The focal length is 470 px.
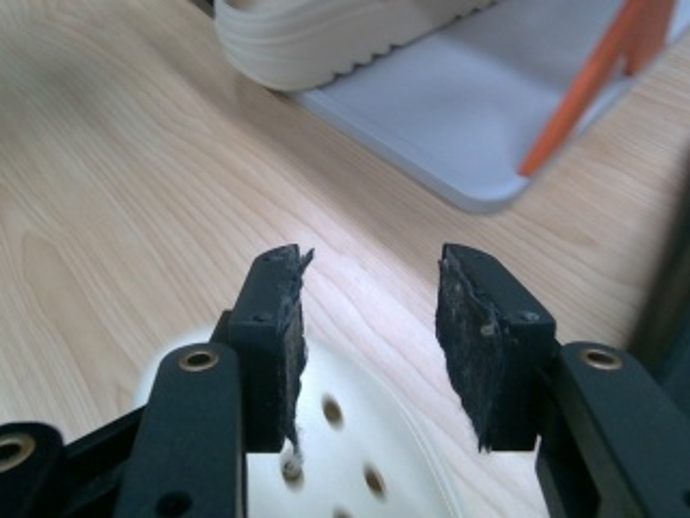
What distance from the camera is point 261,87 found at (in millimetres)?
330

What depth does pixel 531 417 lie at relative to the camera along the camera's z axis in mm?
76

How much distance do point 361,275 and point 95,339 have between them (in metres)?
0.14

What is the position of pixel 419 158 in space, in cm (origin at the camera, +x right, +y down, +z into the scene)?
(4.2, -5.7, 26.7)

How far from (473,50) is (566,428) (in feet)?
0.99

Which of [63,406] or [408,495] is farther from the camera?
[63,406]

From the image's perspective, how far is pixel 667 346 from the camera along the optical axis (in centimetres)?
17.8

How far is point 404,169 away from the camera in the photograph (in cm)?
27.3

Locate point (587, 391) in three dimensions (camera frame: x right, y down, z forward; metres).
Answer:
(0.032, 0.017, 0.062)

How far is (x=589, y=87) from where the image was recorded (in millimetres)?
229

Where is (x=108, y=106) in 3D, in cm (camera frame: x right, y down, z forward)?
(-17.1, -11.0, 33.4)

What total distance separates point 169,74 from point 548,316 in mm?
351

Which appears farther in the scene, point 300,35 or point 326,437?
point 300,35

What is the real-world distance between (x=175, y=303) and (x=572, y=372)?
8.45 inches

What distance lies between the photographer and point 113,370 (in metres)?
0.23

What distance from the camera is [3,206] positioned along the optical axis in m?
0.29

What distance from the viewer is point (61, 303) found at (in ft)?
0.82

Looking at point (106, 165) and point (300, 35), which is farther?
point (106, 165)

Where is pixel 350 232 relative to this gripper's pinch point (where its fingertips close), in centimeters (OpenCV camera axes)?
(-0.3, -2.1, 14.5)

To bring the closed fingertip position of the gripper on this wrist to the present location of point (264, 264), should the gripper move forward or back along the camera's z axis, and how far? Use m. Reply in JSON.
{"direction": "back", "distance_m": 0.019}

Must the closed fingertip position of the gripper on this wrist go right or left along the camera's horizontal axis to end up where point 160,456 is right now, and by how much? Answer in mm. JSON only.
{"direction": "left", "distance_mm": 27}

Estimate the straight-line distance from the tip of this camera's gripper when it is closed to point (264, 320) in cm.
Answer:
4.3

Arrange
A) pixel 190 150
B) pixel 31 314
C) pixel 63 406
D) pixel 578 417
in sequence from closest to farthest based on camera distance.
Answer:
1. pixel 578 417
2. pixel 63 406
3. pixel 31 314
4. pixel 190 150

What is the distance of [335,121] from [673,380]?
22.1cm

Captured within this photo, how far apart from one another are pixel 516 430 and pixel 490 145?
217 mm

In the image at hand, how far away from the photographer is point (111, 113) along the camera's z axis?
1.082 ft

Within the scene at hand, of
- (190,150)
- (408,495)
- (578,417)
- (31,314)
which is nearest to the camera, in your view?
(578,417)
